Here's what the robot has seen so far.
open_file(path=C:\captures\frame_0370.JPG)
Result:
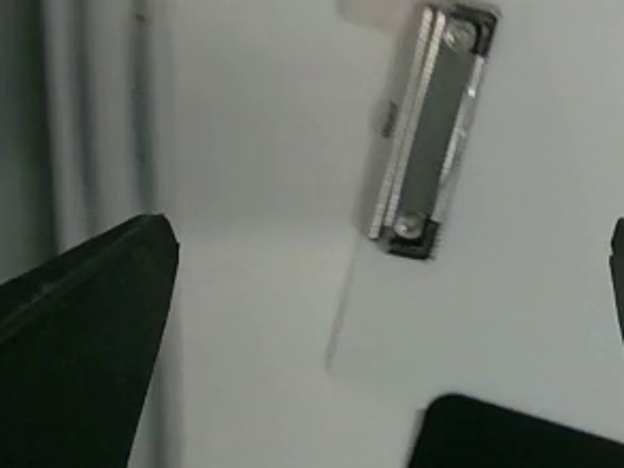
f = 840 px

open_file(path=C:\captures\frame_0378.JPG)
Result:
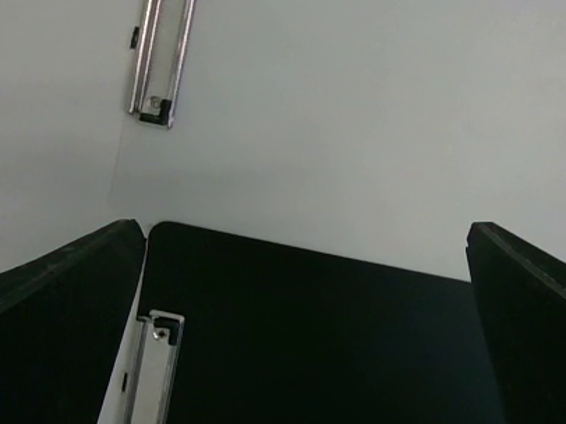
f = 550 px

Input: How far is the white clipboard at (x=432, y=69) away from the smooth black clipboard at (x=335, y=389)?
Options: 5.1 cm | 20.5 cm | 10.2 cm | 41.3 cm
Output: 20.5 cm
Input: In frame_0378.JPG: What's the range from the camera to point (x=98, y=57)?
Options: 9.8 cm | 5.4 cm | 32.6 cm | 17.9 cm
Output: 32.6 cm
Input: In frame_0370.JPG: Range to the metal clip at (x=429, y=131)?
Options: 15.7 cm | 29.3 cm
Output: 29.3 cm
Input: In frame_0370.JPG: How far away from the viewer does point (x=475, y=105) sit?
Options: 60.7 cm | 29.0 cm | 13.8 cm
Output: 29.0 cm
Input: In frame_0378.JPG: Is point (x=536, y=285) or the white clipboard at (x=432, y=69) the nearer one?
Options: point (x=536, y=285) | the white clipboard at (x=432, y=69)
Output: point (x=536, y=285)
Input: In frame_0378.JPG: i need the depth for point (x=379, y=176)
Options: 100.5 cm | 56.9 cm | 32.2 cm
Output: 32.2 cm
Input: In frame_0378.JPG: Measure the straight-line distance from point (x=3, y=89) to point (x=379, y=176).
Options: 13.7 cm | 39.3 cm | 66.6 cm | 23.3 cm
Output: 23.3 cm
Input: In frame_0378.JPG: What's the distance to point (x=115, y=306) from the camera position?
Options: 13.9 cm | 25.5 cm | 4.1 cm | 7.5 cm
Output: 13.9 cm
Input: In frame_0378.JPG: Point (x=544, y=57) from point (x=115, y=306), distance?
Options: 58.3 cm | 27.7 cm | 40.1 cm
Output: 27.7 cm
